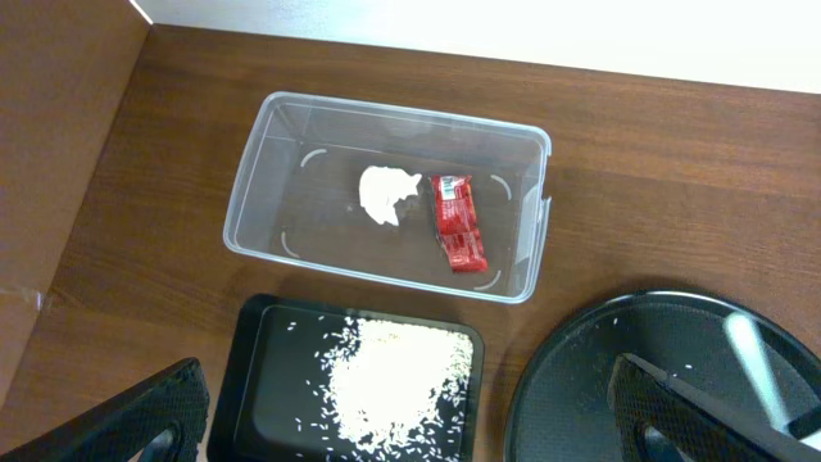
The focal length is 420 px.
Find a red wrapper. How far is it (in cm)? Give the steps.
Position in the image: (459, 238)
Endpoints: (448, 176), (467, 271)
Apparent size = sqrt((467 - 448)^2 + (271 - 176)^2) = 97 px
Physical size: about 11.7 cm
Distance from the camera = focal length * physical size / apparent size = 420 * 11.7 / 97 = 50.7 cm
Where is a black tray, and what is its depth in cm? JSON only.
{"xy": [254, 435], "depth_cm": 46.0}
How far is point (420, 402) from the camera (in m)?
0.459
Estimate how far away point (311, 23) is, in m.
0.575
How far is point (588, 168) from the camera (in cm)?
52.6
